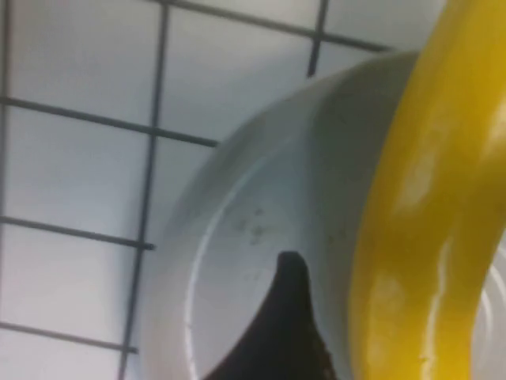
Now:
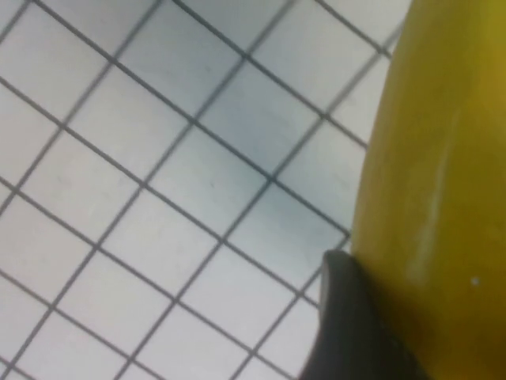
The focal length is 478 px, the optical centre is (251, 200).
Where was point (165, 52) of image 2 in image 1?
out of view
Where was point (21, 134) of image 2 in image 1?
out of view
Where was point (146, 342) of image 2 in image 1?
out of view
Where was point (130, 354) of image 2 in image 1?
out of view
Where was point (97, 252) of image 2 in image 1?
out of view
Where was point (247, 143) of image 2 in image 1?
out of view
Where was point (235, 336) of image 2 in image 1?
out of view
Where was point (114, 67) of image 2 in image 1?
out of view
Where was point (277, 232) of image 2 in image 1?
out of view
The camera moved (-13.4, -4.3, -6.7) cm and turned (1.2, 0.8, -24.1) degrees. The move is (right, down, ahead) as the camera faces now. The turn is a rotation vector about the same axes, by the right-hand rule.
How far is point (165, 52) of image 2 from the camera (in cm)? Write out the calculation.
Match in image 1: out of view, so can't triangulate
Depth by eye ≈ 23.3 cm
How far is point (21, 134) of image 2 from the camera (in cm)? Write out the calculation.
Match in image 1: out of view, so can't triangulate
Depth by eye ≈ 23.9 cm
